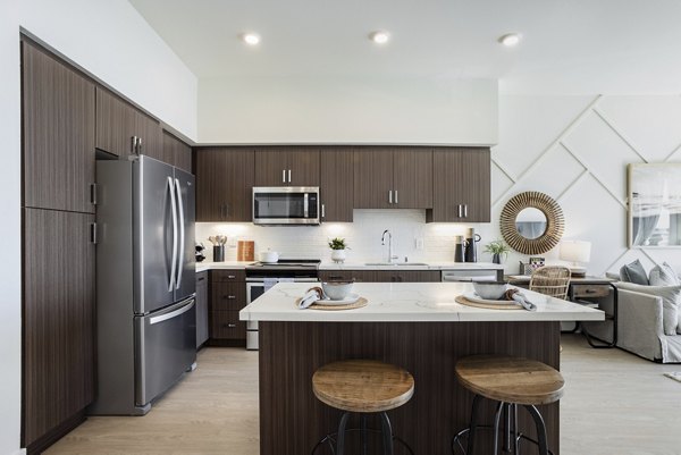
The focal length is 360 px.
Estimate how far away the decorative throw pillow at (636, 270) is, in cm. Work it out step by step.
Edges: (619, 272), (646, 273)
Physical size ≈ 30.5 cm
Size in the image = √((646 - 619)² + (273 - 272)²) = 27 px
Distance = focal length × physical size / size in the image = 360 × 30.5 / 27 = 406.7 cm
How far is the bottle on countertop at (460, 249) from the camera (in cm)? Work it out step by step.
Edges: (460, 235), (459, 262)
Physical size ≈ 33.7 cm
Size in the image = √((460 - 459)² + (262 - 235)²) = 27 px
Distance = focal length × physical size / size in the image = 360 × 33.7 / 27 = 449.3 cm
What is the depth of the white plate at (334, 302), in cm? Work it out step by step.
Edges: (317, 304), (360, 297)
Physical size ≈ 19.9 cm
Size in the image = √((360 - 317)² + (304 - 297)²) = 44 px
Distance = focal length × physical size / size in the image = 360 × 19.9 / 44 = 162.8 cm
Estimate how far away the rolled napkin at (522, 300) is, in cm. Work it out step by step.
Edges: (505, 292), (536, 307)
Physical size ≈ 15.4 cm
Size in the image = √((536 - 505)² + (307 - 292)²) = 34 px
Distance = focal length × physical size / size in the image = 360 × 15.4 / 34 = 163.1 cm
